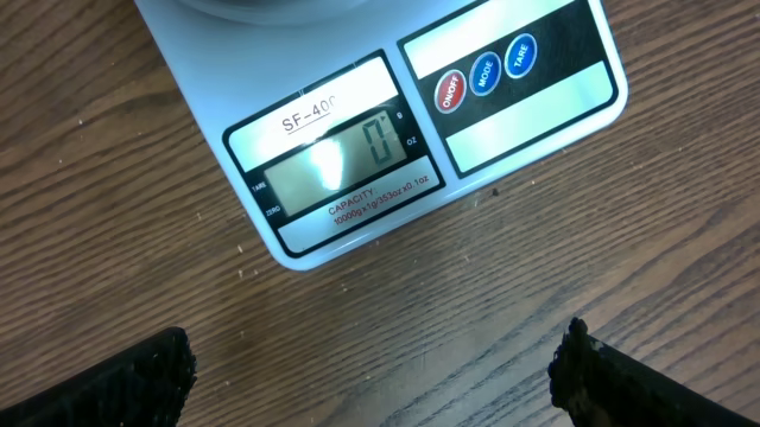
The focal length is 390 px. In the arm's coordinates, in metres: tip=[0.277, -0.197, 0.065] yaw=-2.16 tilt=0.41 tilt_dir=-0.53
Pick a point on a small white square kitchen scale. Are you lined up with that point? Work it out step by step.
Small white square kitchen scale: at (373, 107)
Spot straight below the gripper: (383, 283)
Offset right in the picture ≈ -0.004 m
Offset up in the picture ≈ 0.071 m
Picture right, in the arm's axes = (cos(yaw), sin(yaw)) = (cos(-2.16), sin(-2.16)) = (-0.556, -0.831)
Picture up, in the arm's axes = (-sin(yaw), cos(yaw)) = (0.831, -0.556)
Move = offset right × picture right + offset up × picture up = -0.004 × (-0.556, -0.831) + 0.071 × (0.831, -0.556) = (0.061, -0.036) m
Target = tip + move = (0.277, -0.197) + (0.061, -0.036) = (0.338, -0.233) m
Length of the move = √(0.061² + (-0.036)²) = 0.071 m
Lined up (within 0.02 m)? 0.071 ≥ 0.02, so no
